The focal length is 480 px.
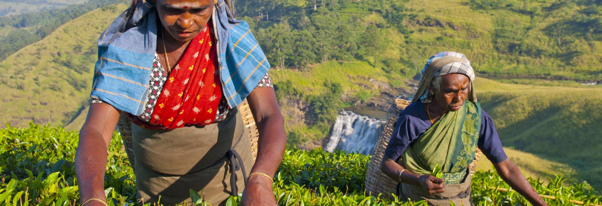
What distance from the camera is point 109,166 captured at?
11.0 ft

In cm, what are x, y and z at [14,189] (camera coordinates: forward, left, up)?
(179, 106, -32)

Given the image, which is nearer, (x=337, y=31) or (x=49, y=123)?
(x=49, y=123)

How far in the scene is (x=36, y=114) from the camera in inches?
2450

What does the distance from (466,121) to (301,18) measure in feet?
209

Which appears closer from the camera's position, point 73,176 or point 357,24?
point 73,176

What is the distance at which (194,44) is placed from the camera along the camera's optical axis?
5.93 ft

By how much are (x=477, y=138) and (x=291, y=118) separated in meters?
41.1

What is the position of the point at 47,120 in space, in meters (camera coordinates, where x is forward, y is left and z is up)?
(62.12, 32.75, -2.23)

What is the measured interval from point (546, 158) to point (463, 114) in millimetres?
23998

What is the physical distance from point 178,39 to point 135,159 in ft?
2.27

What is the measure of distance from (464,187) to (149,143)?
75.5 inches

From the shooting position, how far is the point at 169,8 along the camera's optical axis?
1.63 metres

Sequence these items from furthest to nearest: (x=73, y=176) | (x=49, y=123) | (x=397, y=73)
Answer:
(x=397, y=73) → (x=49, y=123) → (x=73, y=176)

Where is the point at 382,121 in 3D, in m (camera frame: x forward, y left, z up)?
(35.12, -5.97, -1.35)

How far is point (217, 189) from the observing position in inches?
82.4

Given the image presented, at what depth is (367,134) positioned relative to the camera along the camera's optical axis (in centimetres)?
3566

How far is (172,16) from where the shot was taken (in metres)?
1.64

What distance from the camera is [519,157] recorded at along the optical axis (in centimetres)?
2075

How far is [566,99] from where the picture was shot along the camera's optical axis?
28766mm

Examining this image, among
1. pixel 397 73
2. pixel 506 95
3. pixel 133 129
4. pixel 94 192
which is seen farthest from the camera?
pixel 397 73

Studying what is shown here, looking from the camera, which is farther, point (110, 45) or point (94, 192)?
point (110, 45)

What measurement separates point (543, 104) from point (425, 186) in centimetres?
3058
